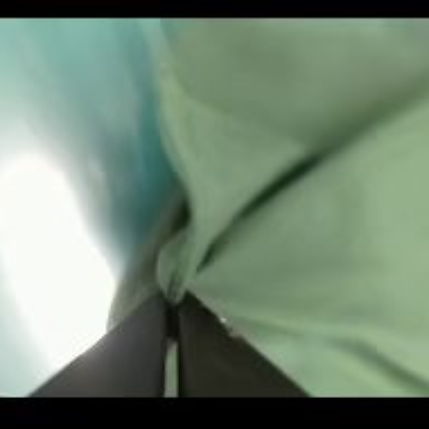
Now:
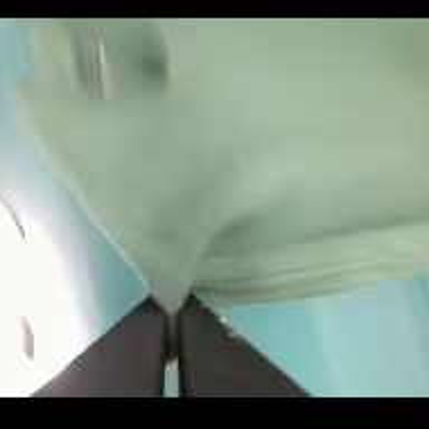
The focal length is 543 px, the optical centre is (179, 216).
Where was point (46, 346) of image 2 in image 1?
out of view
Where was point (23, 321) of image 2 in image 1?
out of view
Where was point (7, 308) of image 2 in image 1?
out of view
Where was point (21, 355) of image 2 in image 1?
out of view
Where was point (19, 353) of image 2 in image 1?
out of view
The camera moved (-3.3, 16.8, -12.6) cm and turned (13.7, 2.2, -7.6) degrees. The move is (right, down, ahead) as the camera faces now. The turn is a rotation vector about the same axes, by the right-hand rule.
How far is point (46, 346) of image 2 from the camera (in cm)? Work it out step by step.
In image 1: out of view, so can't triangulate
Depth ≈ 42.4 cm
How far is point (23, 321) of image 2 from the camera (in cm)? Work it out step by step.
In image 1: out of view, so can't triangulate
Depth ≈ 42.6 cm
